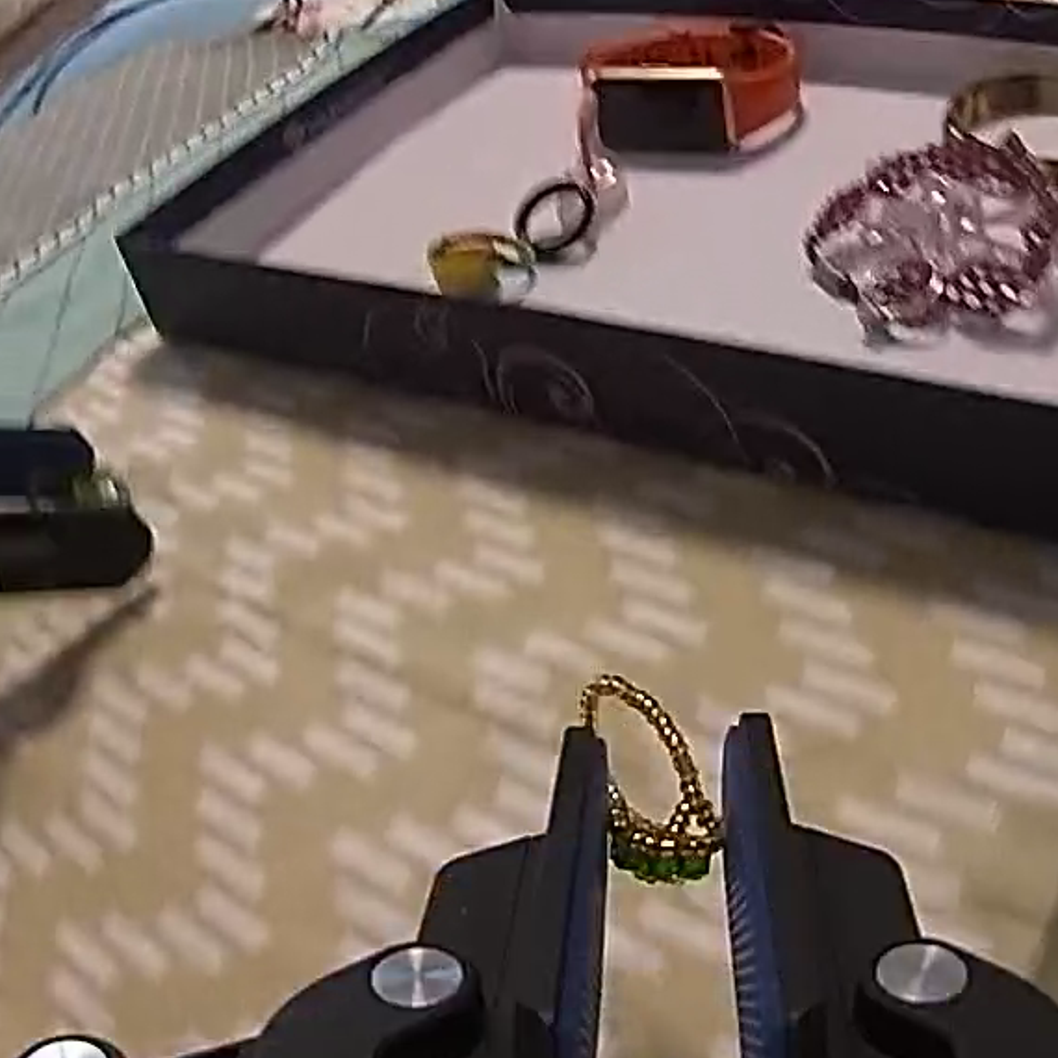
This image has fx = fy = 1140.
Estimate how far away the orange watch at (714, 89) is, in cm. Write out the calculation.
Real size ≈ 6.0 cm
Edge pixels: (590, 94), (800, 86)
Apparent size = √((800 − 590)² + (94 − 86)²) = 210 px
Distance from the camera = focal length × real size ÷ apparent size = 1140 × 6.0 ÷ 210 = 32.6 cm
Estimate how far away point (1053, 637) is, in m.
0.176
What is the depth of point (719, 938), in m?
0.148
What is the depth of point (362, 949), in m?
0.154
